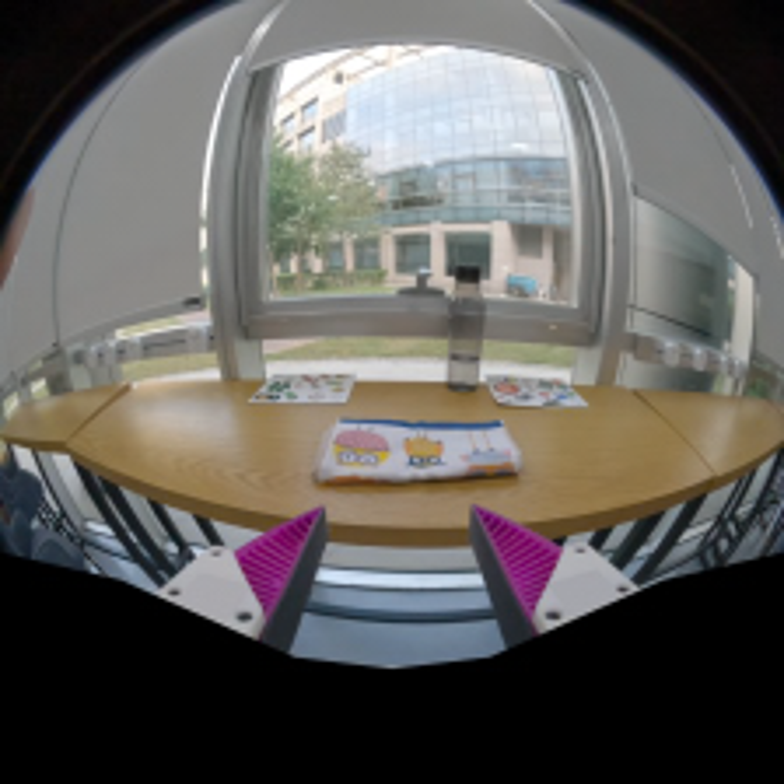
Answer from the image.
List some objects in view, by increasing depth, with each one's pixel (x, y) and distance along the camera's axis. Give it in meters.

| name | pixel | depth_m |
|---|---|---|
| colorful sticker sheet | [351, 449] | 0.411 |
| clear gray water bottle | [467, 309] | 0.548 |
| colorful sticker sheet | [509, 390] | 0.613 |
| colorful sticker sheet | [281, 386] | 0.651 |

